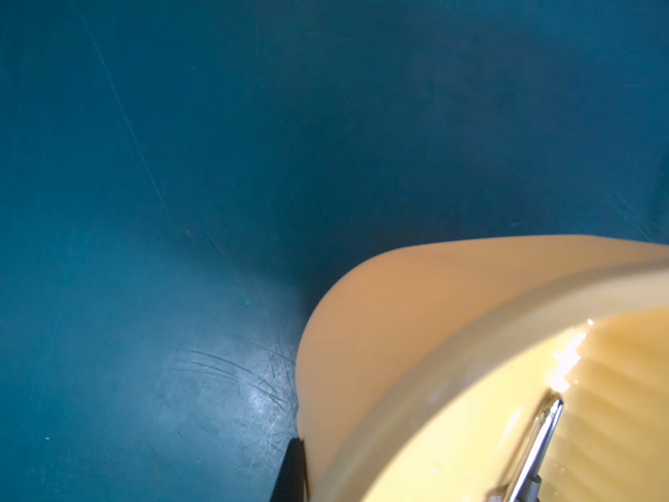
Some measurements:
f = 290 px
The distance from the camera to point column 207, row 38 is 12.6 cm.
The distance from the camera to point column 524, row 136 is 15.5 cm.
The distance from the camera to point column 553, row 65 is 15.1 cm.
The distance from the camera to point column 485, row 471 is 16.6 cm.
